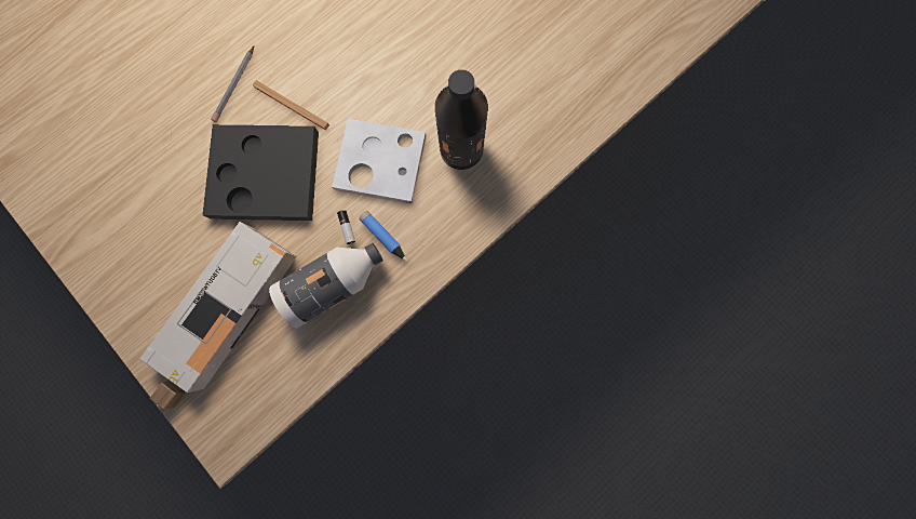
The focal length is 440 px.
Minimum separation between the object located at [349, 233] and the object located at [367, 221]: 0.015 m
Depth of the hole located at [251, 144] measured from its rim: 0.009 m
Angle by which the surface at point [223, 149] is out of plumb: 90 degrees
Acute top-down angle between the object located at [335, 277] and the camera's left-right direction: 31 degrees
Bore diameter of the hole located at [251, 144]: 0.031 m
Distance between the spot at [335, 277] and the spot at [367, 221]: 0.106 m
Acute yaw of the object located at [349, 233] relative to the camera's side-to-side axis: 72 degrees
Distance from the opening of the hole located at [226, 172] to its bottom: 0.010 m
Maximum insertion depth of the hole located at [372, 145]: 0.005 m
